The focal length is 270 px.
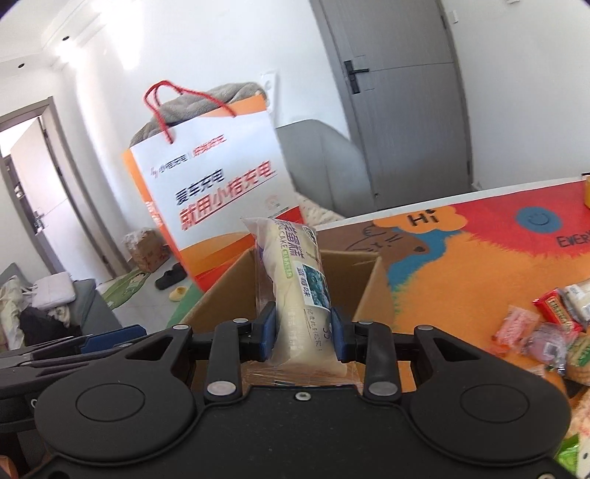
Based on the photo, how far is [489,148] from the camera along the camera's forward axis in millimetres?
1367

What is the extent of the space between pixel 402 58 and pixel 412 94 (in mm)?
259

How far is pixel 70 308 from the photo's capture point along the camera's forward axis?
1.07m

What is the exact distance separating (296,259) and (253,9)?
1.96 m

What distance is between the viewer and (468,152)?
5.460 ft

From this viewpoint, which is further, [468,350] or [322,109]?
[322,109]

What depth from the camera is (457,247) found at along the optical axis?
0.36m

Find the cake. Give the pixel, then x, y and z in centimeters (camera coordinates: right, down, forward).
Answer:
(300, 290), at (-0.1, 2.3, 13.2)

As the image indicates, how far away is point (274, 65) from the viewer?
1.52 meters

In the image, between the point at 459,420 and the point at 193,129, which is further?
the point at 193,129

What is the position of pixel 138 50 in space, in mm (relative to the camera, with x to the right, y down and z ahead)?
(-1262, -1483, 1439)

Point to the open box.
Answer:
[368,279]

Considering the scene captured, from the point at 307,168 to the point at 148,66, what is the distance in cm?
172.1

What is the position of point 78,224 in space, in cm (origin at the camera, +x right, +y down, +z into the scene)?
(-223.5, -18.1, 206.2)

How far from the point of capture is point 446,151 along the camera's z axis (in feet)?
5.54

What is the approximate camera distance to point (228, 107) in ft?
1.08

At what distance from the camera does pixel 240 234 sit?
39.8cm

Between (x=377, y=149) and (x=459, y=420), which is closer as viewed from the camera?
(x=459, y=420)

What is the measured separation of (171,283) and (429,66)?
8.000 ft
